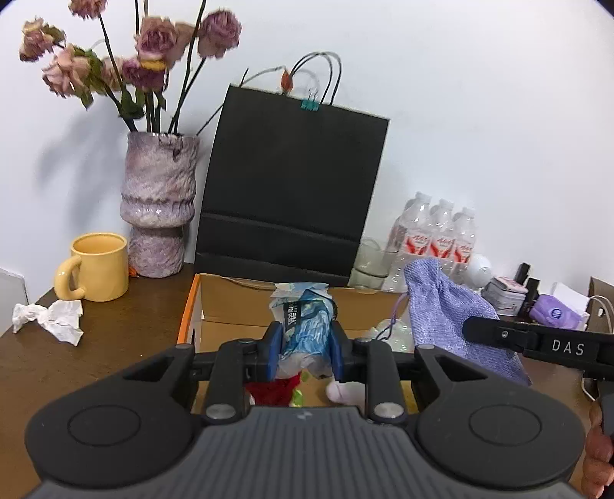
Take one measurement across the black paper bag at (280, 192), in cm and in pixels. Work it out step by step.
Physical size ≈ 24.9 cm
Edges: (206, 176), (368, 211)
Apparent size = √((368 - 206)² + (211 - 176)²) = 166 px
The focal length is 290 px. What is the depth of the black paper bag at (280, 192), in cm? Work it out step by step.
Depth = focal length × physical size / apparent size = 290 × 24.9 / 166 = 43.5 cm
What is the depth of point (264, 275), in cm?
45.4
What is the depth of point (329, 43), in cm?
42.6
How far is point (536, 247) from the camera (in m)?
0.64
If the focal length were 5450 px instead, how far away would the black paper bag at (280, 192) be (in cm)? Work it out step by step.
Depth = focal length × physical size / apparent size = 5450 × 24.9 / 166 = 817.5 cm
